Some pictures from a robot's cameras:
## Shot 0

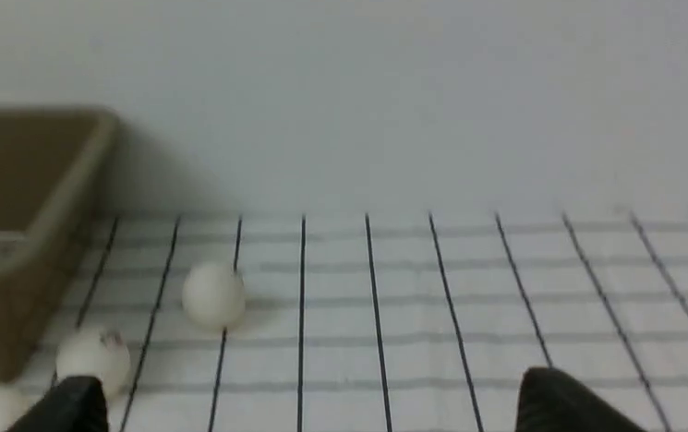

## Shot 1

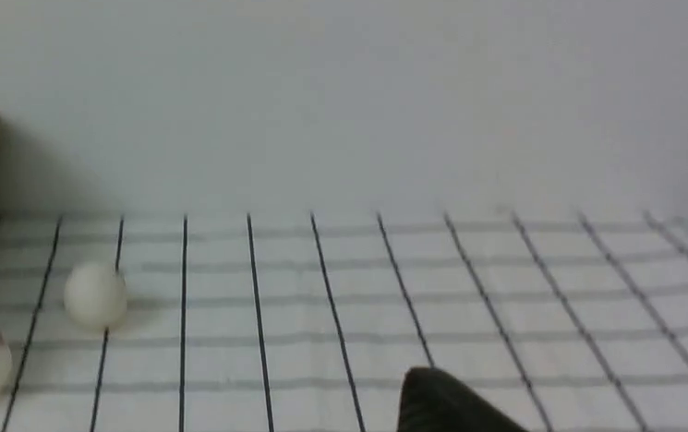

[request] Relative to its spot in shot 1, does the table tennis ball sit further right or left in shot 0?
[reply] right
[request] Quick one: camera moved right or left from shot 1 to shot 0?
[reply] left
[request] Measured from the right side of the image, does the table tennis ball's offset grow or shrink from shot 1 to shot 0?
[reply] shrink
